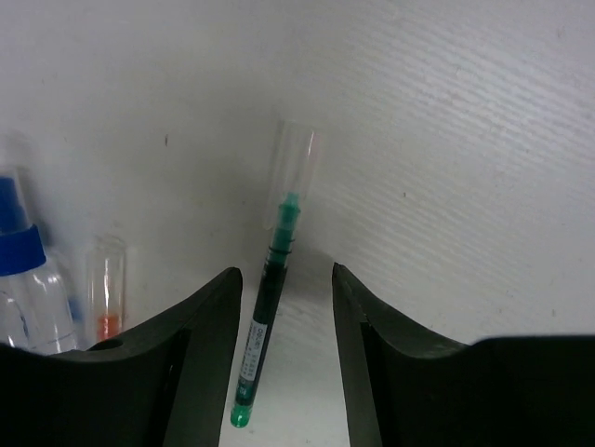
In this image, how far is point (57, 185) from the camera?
155 mm

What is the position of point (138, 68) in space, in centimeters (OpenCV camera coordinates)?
(-6.1, -6.0, 13.8)

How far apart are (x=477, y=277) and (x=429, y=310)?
24 mm

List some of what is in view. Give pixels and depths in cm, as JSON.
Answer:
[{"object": "dark green pen", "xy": [265, 321], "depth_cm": 15.9}]

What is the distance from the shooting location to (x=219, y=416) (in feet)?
0.330

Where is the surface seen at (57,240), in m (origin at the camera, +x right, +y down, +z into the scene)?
(-0.108, 0.006, 0.162)

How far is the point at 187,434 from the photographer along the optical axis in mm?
78

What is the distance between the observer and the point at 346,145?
0.461 ft

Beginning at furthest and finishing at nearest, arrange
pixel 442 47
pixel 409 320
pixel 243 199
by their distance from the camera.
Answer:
pixel 243 199, pixel 442 47, pixel 409 320

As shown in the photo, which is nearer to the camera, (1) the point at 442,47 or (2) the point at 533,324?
(1) the point at 442,47

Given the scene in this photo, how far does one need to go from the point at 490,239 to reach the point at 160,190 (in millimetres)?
136

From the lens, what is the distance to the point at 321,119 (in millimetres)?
139

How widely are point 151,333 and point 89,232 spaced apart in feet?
0.331

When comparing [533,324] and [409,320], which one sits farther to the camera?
[533,324]

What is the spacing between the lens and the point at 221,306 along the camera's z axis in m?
0.107

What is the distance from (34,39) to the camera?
139 millimetres

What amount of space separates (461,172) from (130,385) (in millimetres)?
131

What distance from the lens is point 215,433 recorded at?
3.73 inches
